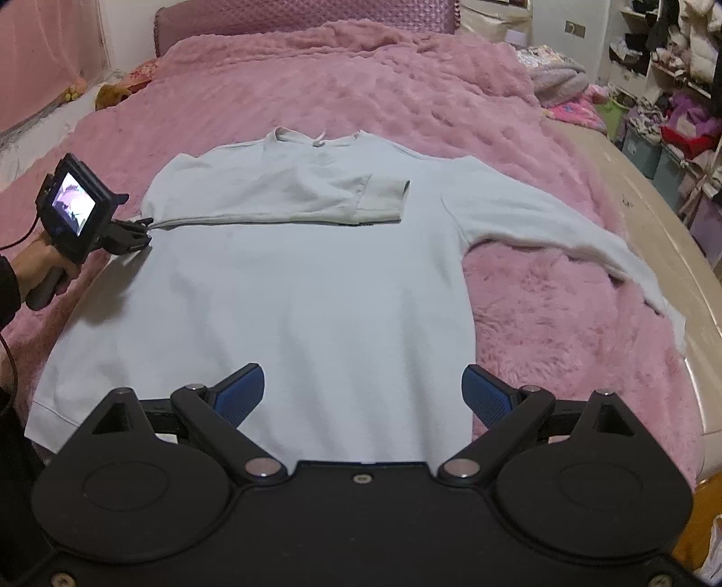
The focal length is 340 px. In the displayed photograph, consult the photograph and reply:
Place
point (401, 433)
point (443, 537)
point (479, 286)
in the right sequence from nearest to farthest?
point (443, 537)
point (401, 433)
point (479, 286)

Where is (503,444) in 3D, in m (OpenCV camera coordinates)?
(0.031, 0.033, 0.064)

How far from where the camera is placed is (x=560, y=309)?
28.8 cm

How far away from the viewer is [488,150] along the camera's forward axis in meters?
0.525

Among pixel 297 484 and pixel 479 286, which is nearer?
pixel 297 484

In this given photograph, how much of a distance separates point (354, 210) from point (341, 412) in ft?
0.750

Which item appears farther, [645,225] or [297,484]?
[645,225]

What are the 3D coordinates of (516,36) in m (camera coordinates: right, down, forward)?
(0.760, -1.276, 1.161)

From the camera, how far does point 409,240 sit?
0.347 meters

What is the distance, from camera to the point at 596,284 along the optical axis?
1.013 ft

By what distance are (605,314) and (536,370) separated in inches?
4.70

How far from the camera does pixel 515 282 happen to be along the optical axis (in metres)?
0.315

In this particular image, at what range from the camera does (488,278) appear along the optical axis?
0.320 m

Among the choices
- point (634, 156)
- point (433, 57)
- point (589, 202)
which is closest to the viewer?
point (589, 202)

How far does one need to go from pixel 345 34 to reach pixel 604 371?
4.967 ft

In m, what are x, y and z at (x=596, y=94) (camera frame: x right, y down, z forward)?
(0.937, -0.802, 0.919)

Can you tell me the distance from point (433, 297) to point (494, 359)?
78mm

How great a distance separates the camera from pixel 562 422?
0.261 feet

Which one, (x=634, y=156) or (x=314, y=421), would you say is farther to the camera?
(x=634, y=156)

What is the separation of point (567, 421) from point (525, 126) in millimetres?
775

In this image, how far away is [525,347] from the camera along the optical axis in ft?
0.868

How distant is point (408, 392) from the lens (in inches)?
9.47

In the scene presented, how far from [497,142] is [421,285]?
0.413 metres
